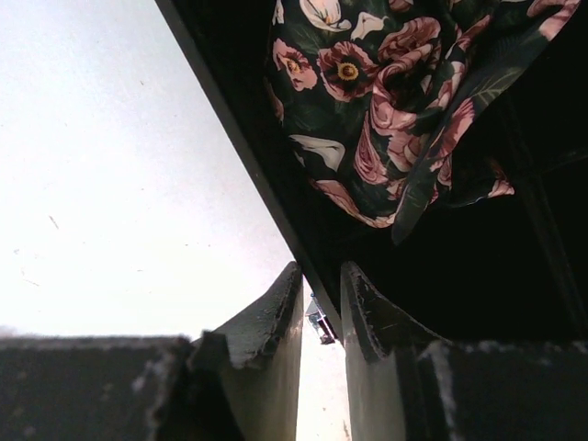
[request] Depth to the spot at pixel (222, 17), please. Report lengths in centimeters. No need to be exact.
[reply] Maybe 13cm.
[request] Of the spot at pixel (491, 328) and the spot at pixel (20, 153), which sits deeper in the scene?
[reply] The spot at pixel (20, 153) is deeper.
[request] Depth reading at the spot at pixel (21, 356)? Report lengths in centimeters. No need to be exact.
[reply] Looks like 4cm.
